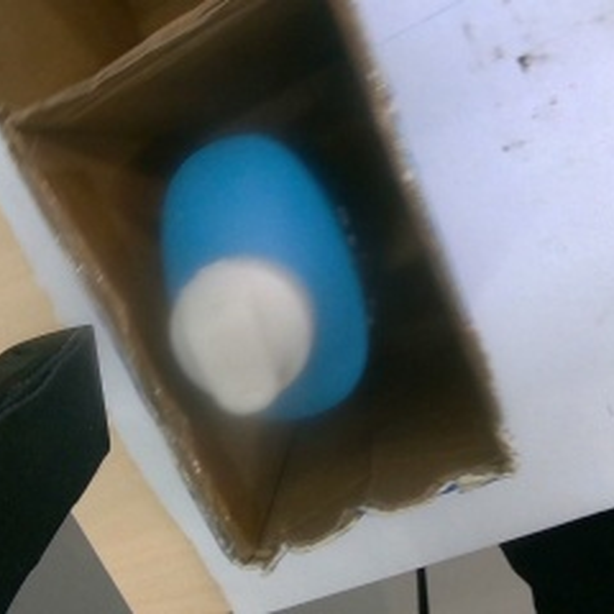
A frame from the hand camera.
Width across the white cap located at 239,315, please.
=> Around 3.2 cm
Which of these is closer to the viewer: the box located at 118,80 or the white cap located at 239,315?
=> The white cap
